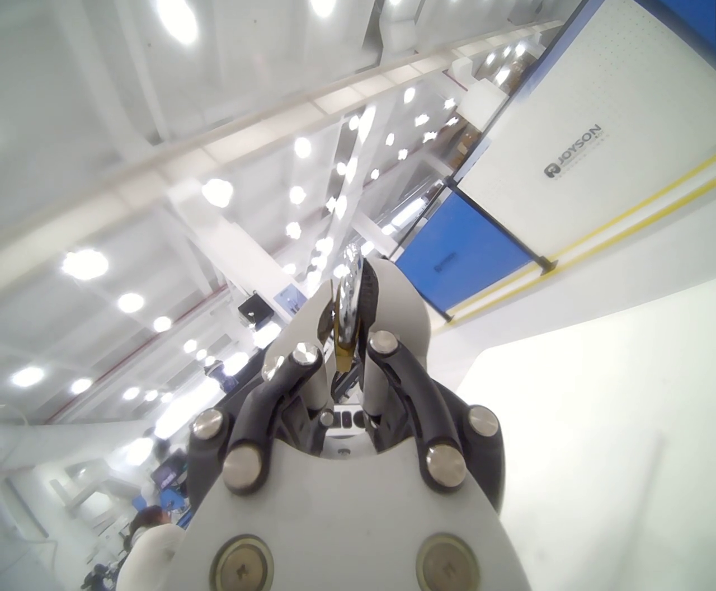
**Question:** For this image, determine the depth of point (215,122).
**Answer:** Around 11.3 feet

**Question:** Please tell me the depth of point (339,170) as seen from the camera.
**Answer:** Around 18.2 feet

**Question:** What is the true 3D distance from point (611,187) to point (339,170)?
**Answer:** Around 15.5 feet

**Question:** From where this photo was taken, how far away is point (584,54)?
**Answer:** Around 4.3 feet

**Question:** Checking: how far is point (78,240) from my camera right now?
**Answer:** Around 8.1 feet

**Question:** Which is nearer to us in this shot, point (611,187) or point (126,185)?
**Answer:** Point (611,187)

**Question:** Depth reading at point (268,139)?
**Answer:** Around 11.3 feet

